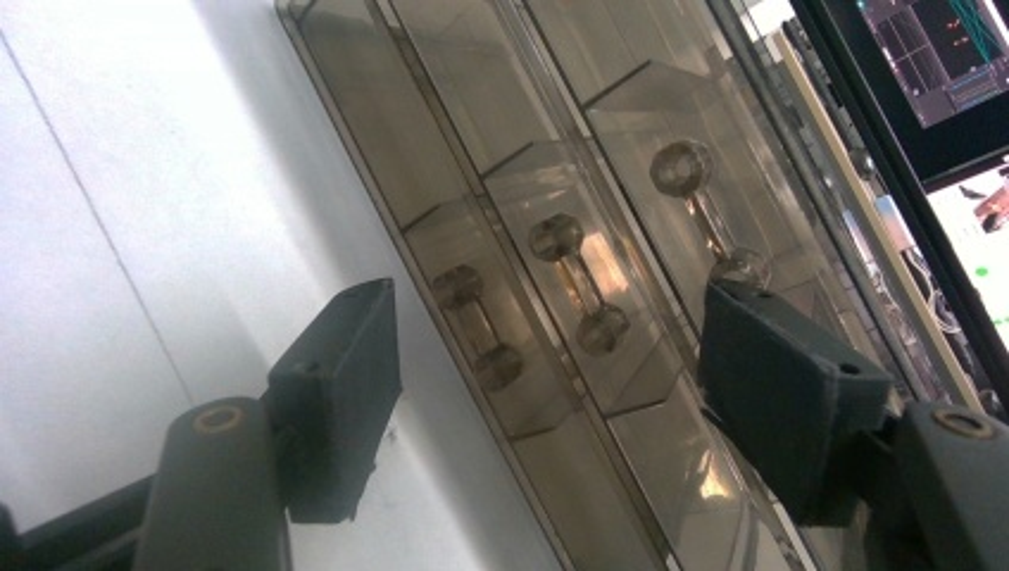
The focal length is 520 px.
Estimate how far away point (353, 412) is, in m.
0.078
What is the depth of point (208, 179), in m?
0.123
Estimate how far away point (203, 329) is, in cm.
10.9
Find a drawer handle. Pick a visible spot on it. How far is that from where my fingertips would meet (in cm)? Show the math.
Where the fingertips would meet: pixel (544, 314), depth: about 11.2 cm
Drawer handle: pixel (555, 234), depth: about 13.0 cm
Forward = object depth - fingertip depth = 13.0 - 11.2 = 1.8 cm
Right of the fingertips: about 0.4 cm
Down from the fingertips: about -1.9 cm
Total distance = sqrt(forward^2 + right^2 + down^2) = sqrt(1.8^2 + 0.4^2 + (-1.9)^2) = 2.6 cm
